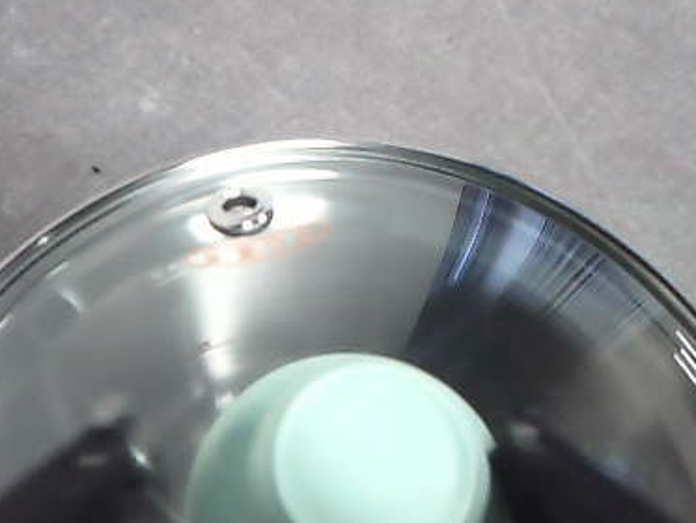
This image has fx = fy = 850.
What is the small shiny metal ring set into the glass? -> It is the steam vent of a glass lid.
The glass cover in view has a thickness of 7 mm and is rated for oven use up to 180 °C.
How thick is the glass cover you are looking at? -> The glass cover is 7 mm thick.
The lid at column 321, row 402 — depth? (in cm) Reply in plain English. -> 10.9 centimetres, roughly.
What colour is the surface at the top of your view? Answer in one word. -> Grey
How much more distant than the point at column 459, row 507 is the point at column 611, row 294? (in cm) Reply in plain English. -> 6.2 centimetres more distance.
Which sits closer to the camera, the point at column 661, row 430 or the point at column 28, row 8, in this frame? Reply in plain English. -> The point at column 661, row 430 is closer to the camera.
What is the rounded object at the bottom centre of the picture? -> It is the knob of a glass lid, in a pale mint green.
